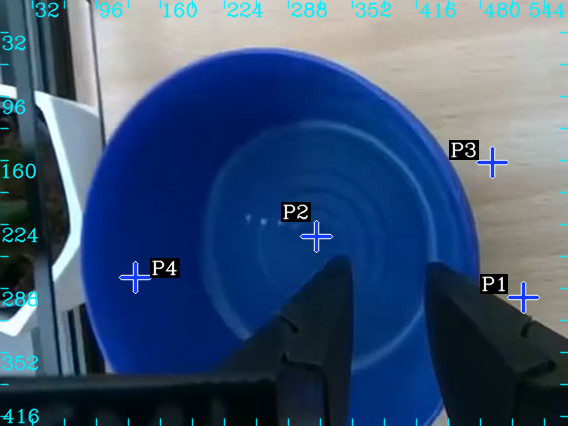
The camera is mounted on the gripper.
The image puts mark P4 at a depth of 16.0 cm.
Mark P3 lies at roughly 15.7 cm from the camera.
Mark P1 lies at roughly 15.5 cm from the camera.
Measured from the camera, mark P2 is 16.9 cm away.
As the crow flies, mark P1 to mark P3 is 5.0 cm.
